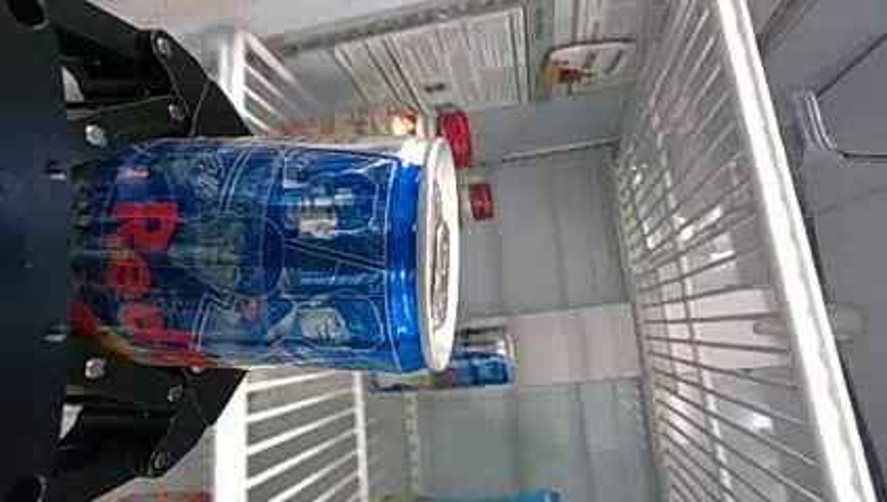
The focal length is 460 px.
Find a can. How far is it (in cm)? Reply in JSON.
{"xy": [266, 247], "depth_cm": 9.7}
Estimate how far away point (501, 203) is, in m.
0.589
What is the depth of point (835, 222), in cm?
45.6
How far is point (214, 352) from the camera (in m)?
0.107
